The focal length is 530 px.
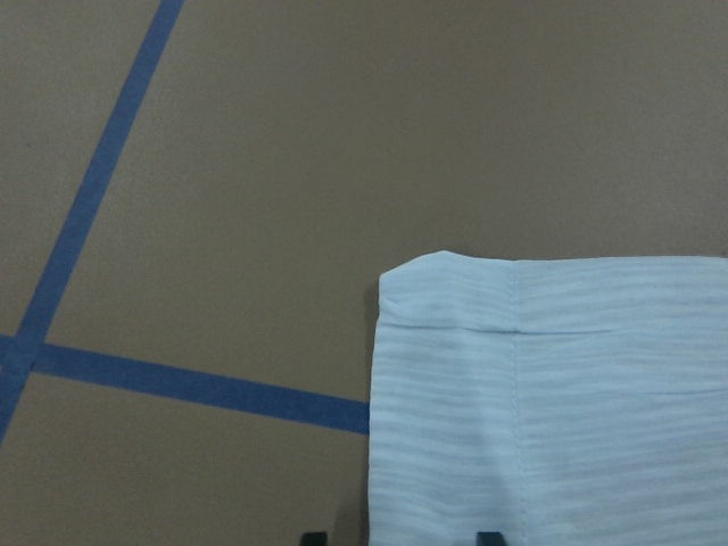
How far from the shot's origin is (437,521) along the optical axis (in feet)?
0.51

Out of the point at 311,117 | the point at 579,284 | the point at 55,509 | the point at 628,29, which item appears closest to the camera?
the point at 55,509

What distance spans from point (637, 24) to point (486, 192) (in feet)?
0.38

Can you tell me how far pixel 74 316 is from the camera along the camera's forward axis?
0.18 metres

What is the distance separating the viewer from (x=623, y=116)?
217mm

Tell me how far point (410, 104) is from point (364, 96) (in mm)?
19

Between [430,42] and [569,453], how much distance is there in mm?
173

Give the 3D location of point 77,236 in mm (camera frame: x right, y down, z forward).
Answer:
(-105, -15, 193)

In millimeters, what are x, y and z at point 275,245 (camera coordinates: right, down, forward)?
(-32, -11, 193)

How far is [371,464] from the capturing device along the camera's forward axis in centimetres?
16.4

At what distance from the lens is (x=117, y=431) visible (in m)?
0.17

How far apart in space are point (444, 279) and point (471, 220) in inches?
1.16

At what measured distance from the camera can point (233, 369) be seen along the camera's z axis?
17.6cm

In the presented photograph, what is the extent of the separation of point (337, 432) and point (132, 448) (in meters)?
0.06

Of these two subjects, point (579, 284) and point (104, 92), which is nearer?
point (579, 284)

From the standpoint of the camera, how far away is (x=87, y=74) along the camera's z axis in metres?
0.22

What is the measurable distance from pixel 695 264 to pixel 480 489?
0.11 metres

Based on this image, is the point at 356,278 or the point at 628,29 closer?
the point at 356,278

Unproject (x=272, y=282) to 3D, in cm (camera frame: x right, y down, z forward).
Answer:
(-3.3, 0.2, 18.7)

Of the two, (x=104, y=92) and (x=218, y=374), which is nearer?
(x=218, y=374)

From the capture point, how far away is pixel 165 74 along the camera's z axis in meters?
0.22

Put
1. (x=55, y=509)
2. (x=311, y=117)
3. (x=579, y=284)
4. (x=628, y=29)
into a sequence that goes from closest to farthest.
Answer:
1. (x=55, y=509)
2. (x=579, y=284)
3. (x=311, y=117)
4. (x=628, y=29)

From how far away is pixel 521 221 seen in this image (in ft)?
0.65
